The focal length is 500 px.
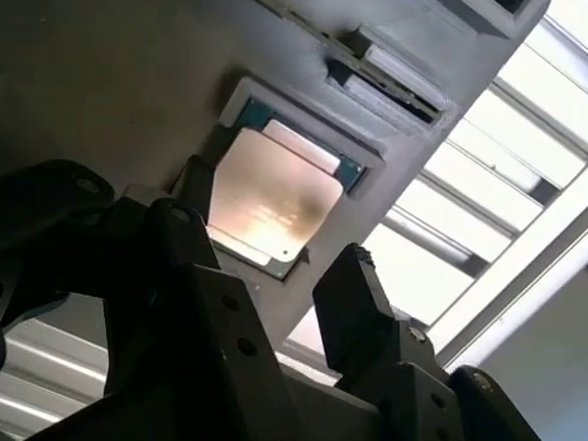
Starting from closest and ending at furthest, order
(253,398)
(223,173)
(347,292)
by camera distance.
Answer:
(253,398) → (347,292) → (223,173)

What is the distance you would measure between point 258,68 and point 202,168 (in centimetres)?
4.7

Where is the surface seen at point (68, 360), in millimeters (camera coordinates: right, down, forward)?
(-106, 66, 225)

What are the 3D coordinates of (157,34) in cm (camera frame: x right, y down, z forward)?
(-4.4, -6.0, 16.0)

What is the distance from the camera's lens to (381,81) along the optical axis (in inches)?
5.98

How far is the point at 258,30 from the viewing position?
163 mm

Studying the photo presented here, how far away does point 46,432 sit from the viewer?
0.059 metres

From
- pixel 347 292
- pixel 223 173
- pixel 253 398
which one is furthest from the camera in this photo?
pixel 223 173

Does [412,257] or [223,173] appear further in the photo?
[412,257]

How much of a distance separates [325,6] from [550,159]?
0.353ft

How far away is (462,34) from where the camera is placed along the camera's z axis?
168 mm

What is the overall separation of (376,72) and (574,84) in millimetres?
86

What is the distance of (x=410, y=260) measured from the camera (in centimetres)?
21.7

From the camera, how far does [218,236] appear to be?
0.180 metres

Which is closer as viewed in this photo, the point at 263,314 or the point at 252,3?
the point at 252,3

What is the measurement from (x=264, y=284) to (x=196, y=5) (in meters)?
0.107

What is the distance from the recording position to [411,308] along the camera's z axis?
228 millimetres

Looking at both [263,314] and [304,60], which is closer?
[304,60]

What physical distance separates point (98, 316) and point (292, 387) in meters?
0.153

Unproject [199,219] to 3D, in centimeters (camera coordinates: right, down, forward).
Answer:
(-2.2, 0.0, 11.4)

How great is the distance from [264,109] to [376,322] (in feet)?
0.256

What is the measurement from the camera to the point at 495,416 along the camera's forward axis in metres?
0.102

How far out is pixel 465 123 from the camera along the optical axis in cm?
19.1
